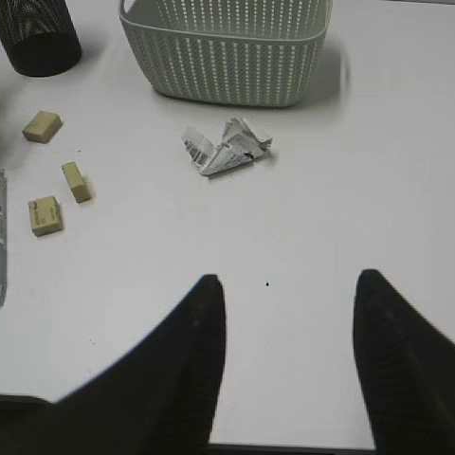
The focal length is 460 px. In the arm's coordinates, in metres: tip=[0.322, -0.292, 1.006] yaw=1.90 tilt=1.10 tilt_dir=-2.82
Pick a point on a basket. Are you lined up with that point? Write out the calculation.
Basket: pixel (245, 52)
Where the gripper would land, going straight down: below the picture
Offset right in the picture ≈ -0.036 m
Offset up in the picture ≈ 0.335 m
Picture right, in the arm's axes = (cos(yaw), sin(yaw)) = (cos(1.90), sin(1.90)) = (-0.323, 0.946)
Picture up, in the arm's axes = (-sin(yaw), cos(yaw)) = (-0.946, -0.323)
Move = offset right × picture right + offset up × picture up = -0.036 × (-0.323, 0.946) + 0.335 × (-0.946, -0.323) = (-0.305, -0.142) m
Goal = tip + move = (0.322, -0.292) + (-0.305, -0.142) = (0.017, -0.434) m
Length of the move = √((-0.305)² + (-0.142)²) = 0.336 m
Lined up (within 0.02 m)? 0.336 ≥ 0.02, so no
